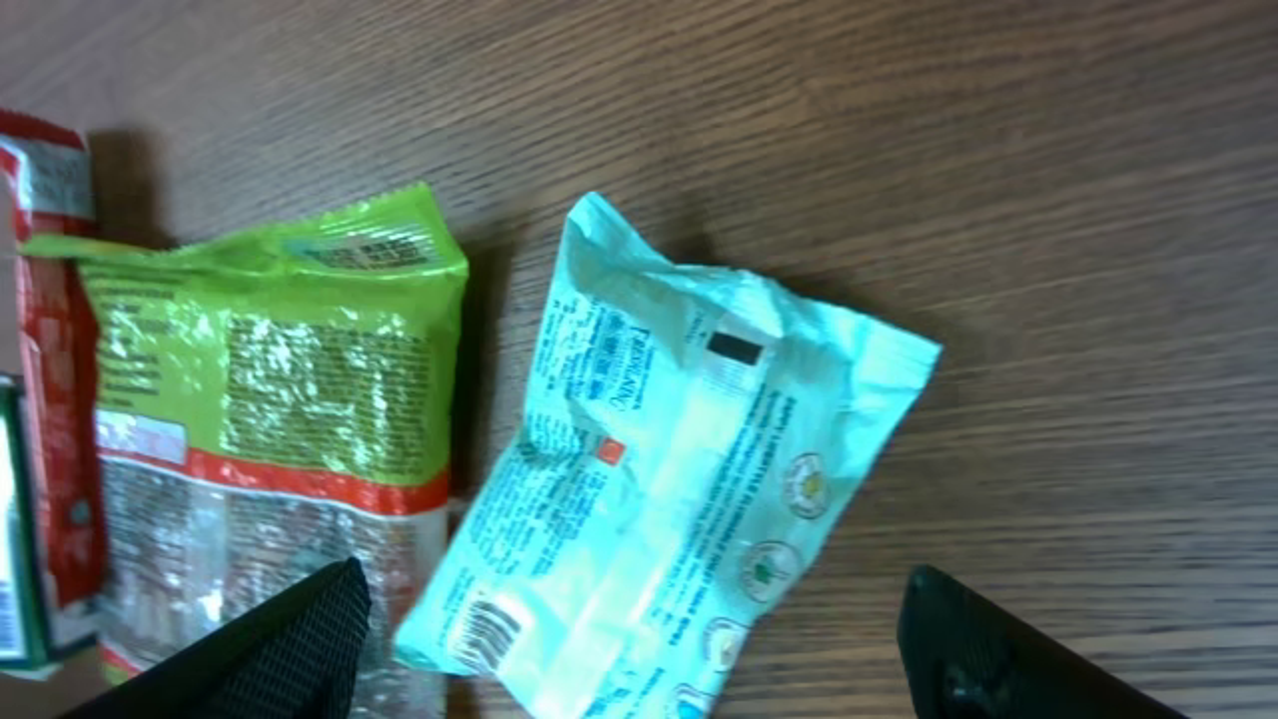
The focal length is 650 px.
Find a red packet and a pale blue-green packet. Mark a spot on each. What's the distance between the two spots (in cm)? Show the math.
Red packet: pixel (42, 148), depth ≈ 20.1 cm
Pale blue-green packet: pixel (725, 390), depth ≈ 12.4 cm
Gap across the image ≈ 21.5 cm
Depth gap = 20.1 − 12.4 = 7.7 cm
Distance = √(gap across the image² + depth gap²) = √(21.5² + 7.7²) = 22.8 cm
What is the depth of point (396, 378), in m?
0.166
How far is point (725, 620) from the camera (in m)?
0.127
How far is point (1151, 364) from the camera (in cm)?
13.1
